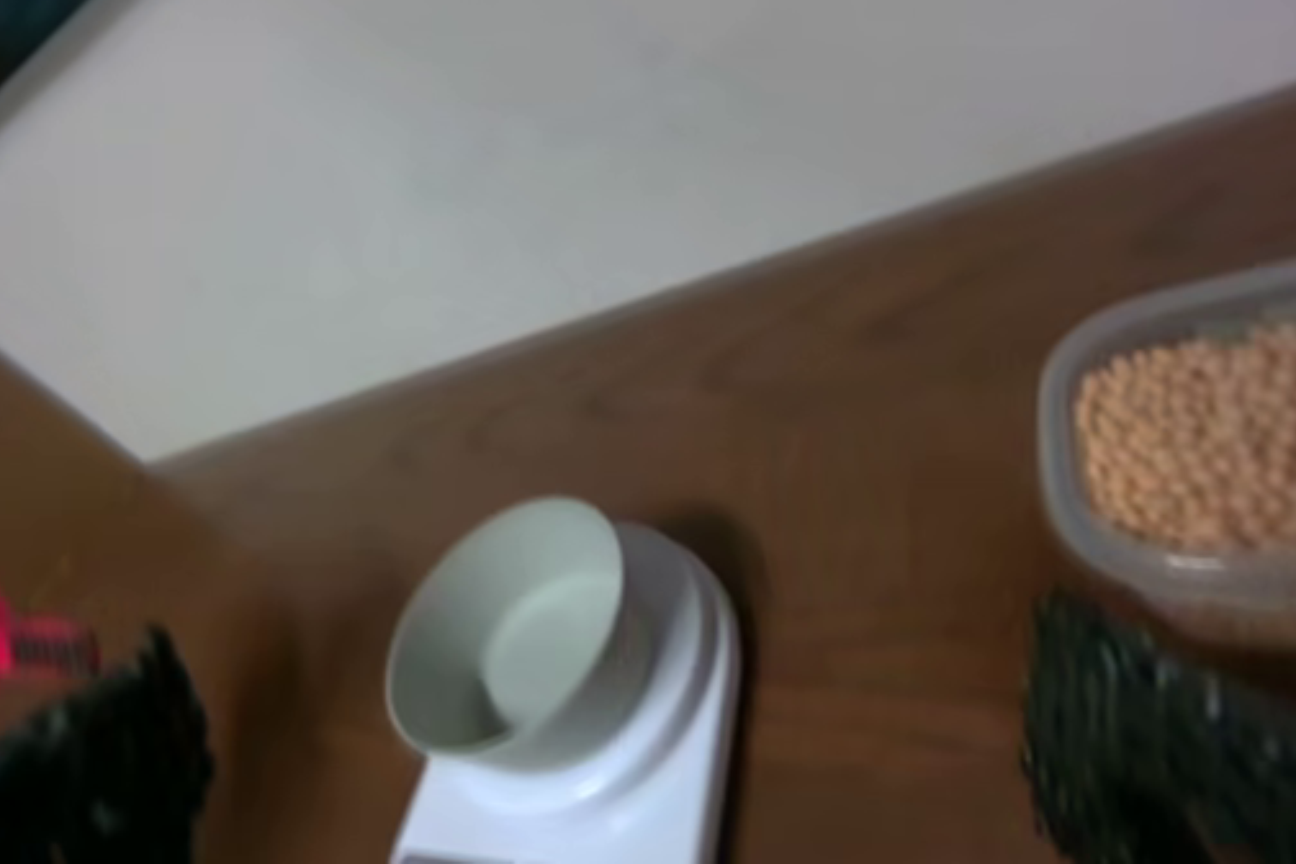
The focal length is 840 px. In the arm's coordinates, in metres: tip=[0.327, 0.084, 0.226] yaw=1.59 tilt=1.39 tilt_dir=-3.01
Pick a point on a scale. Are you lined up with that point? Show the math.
Scale: pixel (623, 808)
Spot straight below the gripper: below the picture
Offset right in the picture ≈ -0.116 m
Offset up in the picture ≈ 0.110 m
Picture right, in the arm's axes = (cos(yaw), sin(yaw)) = (cos(1.59), sin(1.59)) = (-0.019, 1.000)
Picture up, in the arm's axes = (-sin(yaw), cos(yaw)) = (-1.000, -0.019)
Move = offset right × picture right + offset up × picture up = -0.116 × (-0.019, 1.000) + 0.110 × (-1.000, -0.019) = (-0.108, -0.118) m
New position = tip + move = (0.327, 0.084) + (-0.108, -0.118) = (0.219, -0.034) m
Length of the move = √((-0.108)² + (-0.118)²) = 0.160 m
Lined up (within 0.02 m)? 0.160 ≥ 0.02, so no
